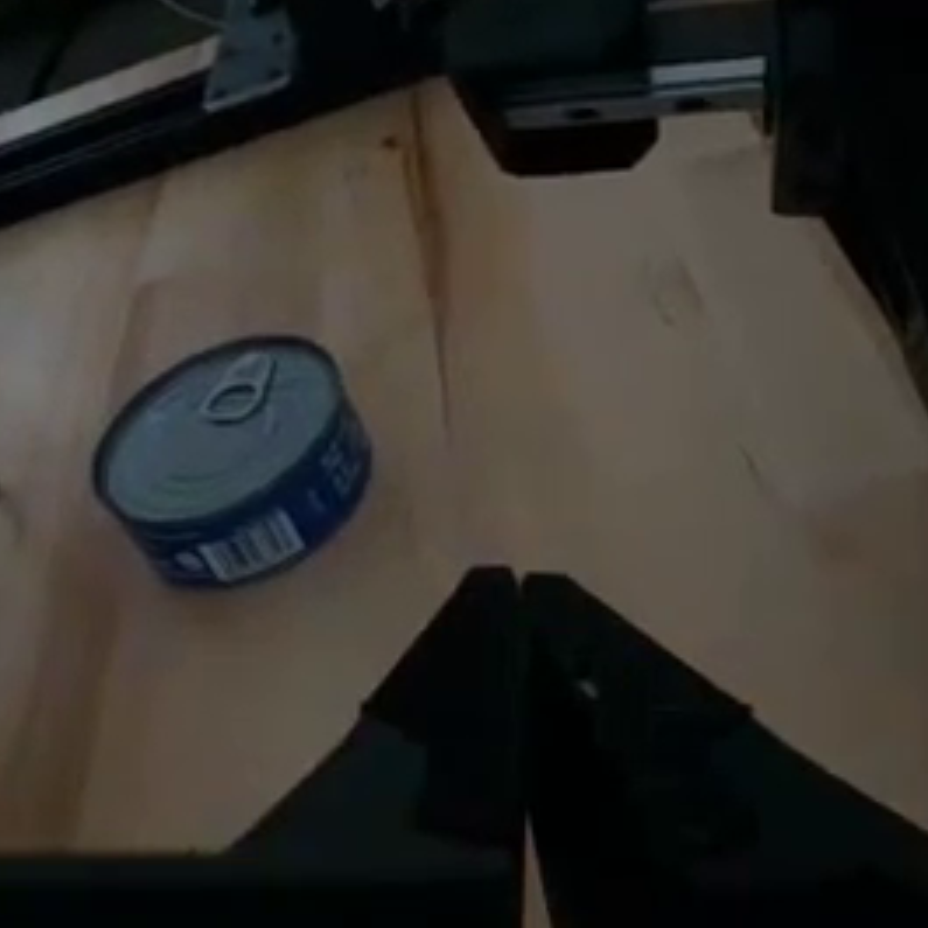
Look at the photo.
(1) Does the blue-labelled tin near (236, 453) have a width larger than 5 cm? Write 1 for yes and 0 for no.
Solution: 1
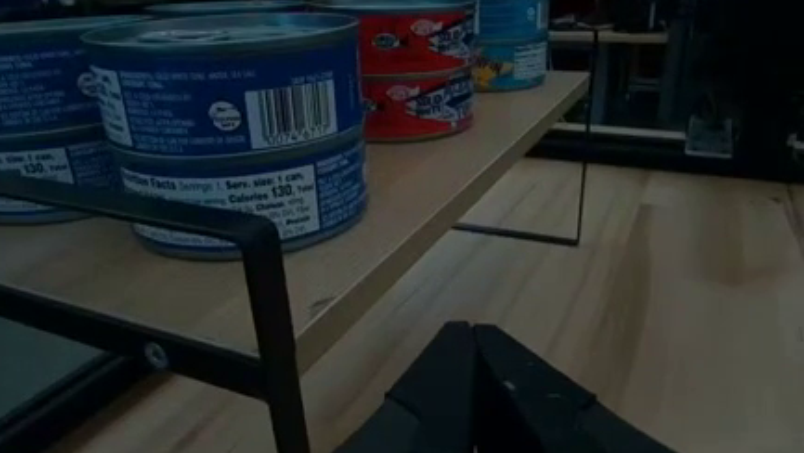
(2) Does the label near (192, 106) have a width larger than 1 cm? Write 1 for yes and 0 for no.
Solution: 1
